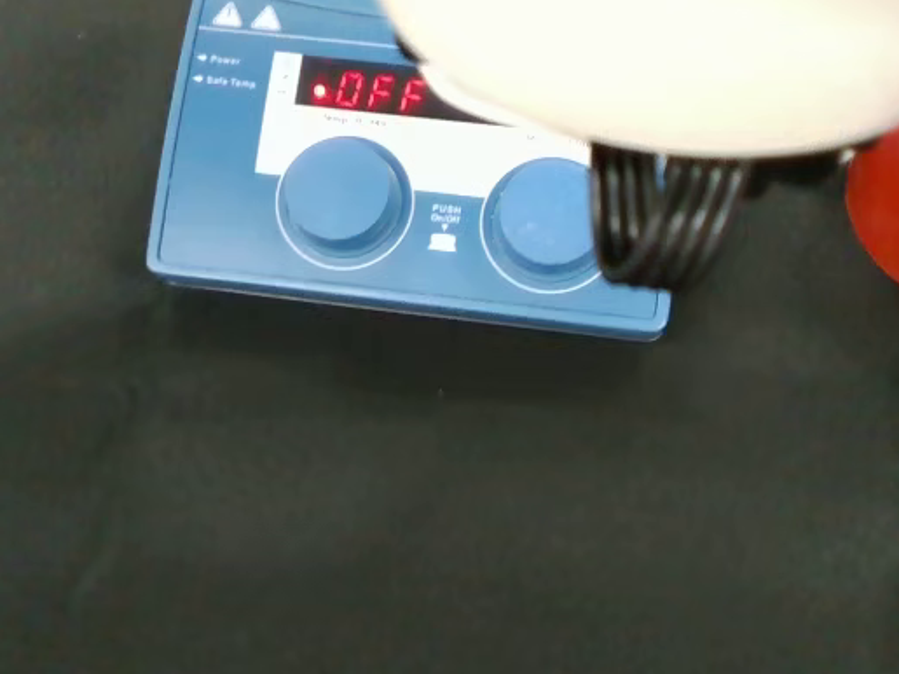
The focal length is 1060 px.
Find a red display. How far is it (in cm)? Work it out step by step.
Pixel: (341, 84)
Endpoints: (388, 114), (393, 68)
Apparent span = sqrt((393 - 388)^2 + (114 - 68)^2) = 46 px
Physical span ≈ 1.5 cm
Distance from the camera = focal length * physical span / apparent span = 1060 * 1.5 / 46 = 34.6 cm
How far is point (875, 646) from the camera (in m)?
0.285
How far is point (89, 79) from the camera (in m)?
0.395
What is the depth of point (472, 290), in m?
0.314
